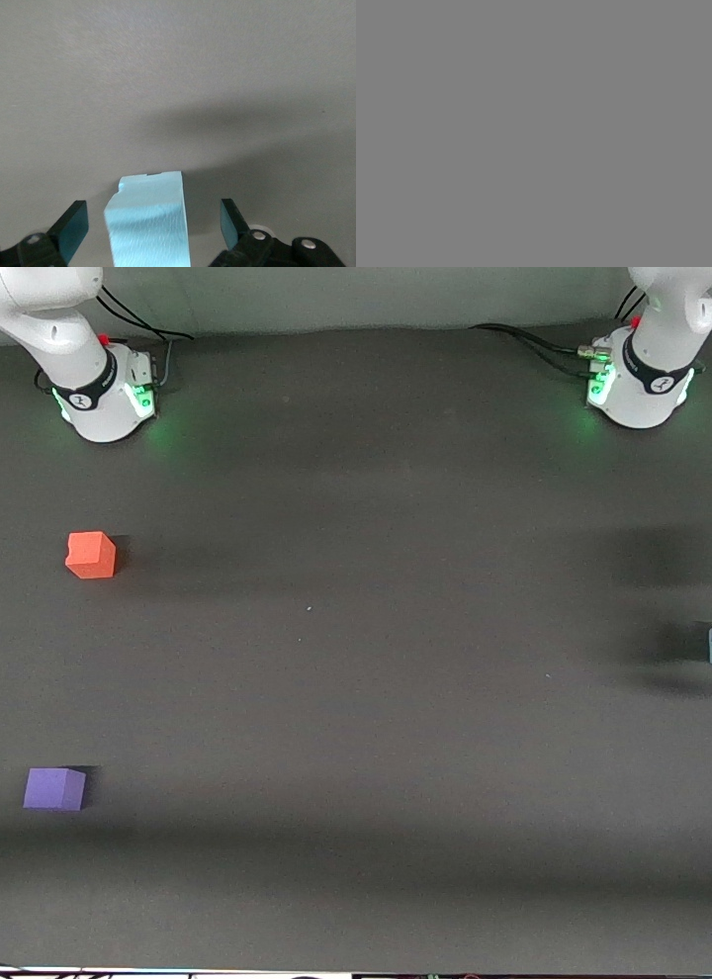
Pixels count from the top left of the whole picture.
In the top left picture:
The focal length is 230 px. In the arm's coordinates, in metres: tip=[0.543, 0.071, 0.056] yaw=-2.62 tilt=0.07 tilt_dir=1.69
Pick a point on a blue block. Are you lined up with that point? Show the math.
Blue block: at (150, 220)
Where the gripper would land: (154, 214)
Offset right in the picture ≈ -0.002 m
Offset up in the picture ≈ 0.000 m
Picture right, in the arm's axes = (cos(yaw), sin(yaw)) = (cos(-2.62), sin(-2.62)) = (-0.867, -0.498)
Picture up, in the arm's axes = (-sin(yaw), cos(yaw)) = (0.498, -0.867)
Move = offset right × picture right + offset up × picture up = -0.002 × (-0.867, -0.498) + 0.000 × (0.498, -0.867) = (0.002, 0.001) m
New position = tip + move = (0.543, 0.071) + (0.002, 0.001) = (0.545, 0.072) m
Distance to move = √(0.002² + 0.001²) = 0.002 m
Lined up (within 0.02 m)? 0.002 < 0.02, so yes
